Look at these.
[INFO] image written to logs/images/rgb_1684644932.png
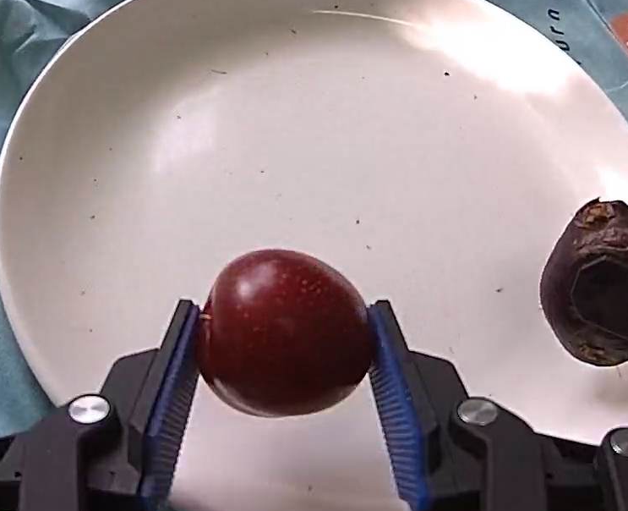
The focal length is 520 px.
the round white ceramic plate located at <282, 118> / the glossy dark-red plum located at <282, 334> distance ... 0.133 m.
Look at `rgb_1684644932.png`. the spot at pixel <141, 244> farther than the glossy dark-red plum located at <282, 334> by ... 0.072 m.
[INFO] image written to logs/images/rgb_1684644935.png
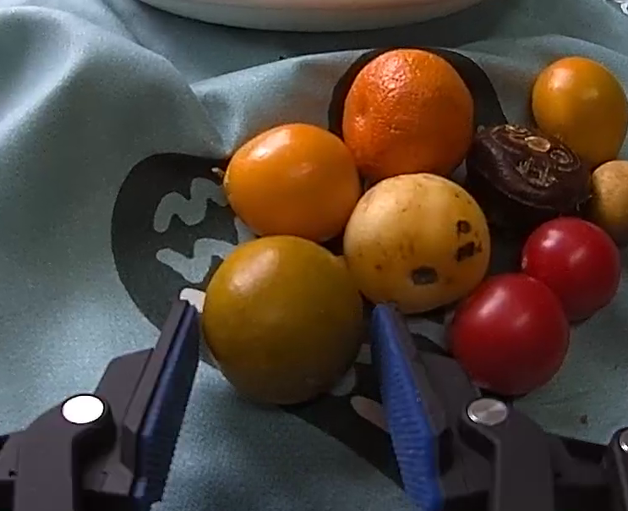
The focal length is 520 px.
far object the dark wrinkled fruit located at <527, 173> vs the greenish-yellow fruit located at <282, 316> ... The dark wrinkled fruit.
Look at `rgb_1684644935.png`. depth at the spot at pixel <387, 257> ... 0.125 m.
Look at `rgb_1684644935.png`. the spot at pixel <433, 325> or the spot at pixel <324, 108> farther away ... The spot at pixel <324, 108>.
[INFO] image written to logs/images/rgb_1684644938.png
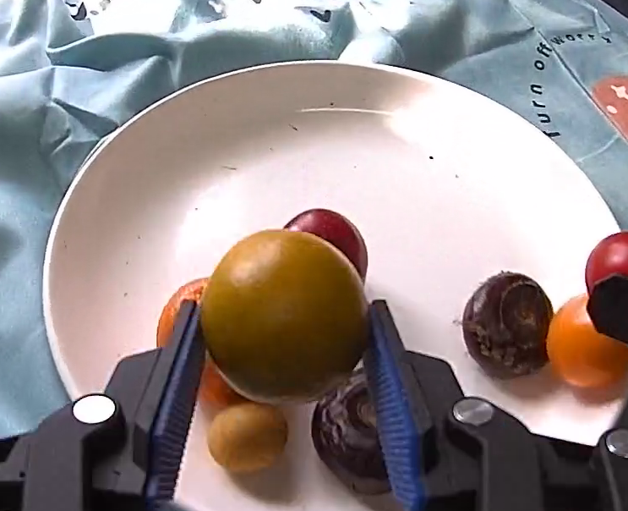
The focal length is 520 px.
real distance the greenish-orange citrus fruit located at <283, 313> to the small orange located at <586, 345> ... 0.122 m.
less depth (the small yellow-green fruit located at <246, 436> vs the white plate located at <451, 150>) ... The small yellow-green fruit.
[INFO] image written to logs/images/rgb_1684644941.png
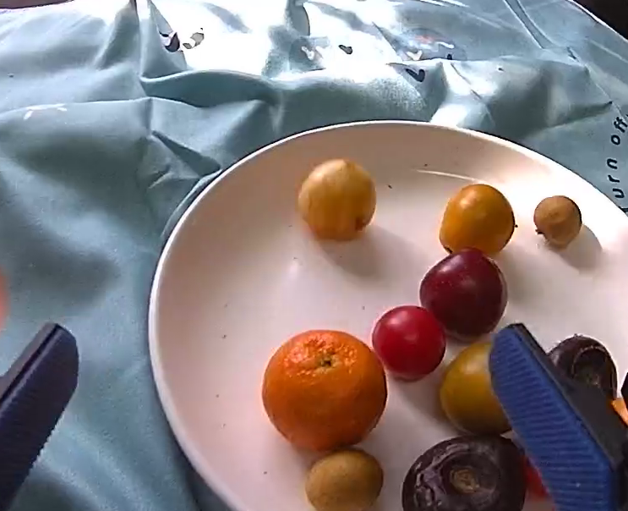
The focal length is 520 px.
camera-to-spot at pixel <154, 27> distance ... 0.382 m.
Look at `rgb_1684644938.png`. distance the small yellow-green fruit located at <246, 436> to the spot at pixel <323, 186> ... 0.142 m.
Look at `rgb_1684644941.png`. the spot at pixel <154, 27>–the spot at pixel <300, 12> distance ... 0.138 m.
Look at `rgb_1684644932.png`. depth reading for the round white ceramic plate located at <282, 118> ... 0.210 m.
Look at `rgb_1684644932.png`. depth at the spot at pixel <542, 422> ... 0.153 m.
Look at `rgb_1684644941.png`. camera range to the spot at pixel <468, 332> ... 0.222 m.
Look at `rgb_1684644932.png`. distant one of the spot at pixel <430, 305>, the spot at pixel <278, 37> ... The spot at pixel <278, 37>.
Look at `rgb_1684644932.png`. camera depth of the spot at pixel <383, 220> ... 0.193 m.
